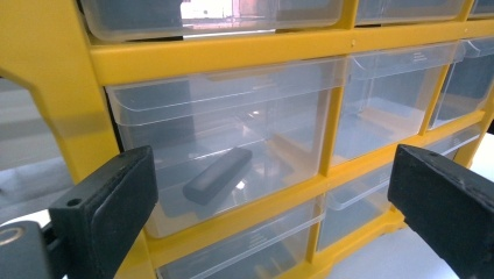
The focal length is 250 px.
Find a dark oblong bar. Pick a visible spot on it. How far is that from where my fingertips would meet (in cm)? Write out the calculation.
Where the fingertips would meet: pixel (268, 156), depth ≈ 11.4 cm
Dark oblong bar: pixel (218, 174), depth ≈ 13.2 cm
Ahead = object depth − fingertip depth = 13.2 − 11.4 = 1.8 cm
Right of the fingertips ≈ -2.5 cm
Down from the fingertips ≈ 1.1 cm
Straight-line distance = √(ahead² + right² + down²) = √(1.8² + (-2.5)² + 1.1²) = 3.3 cm
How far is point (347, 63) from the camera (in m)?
0.136
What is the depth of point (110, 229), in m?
0.063
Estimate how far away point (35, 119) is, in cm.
102.5
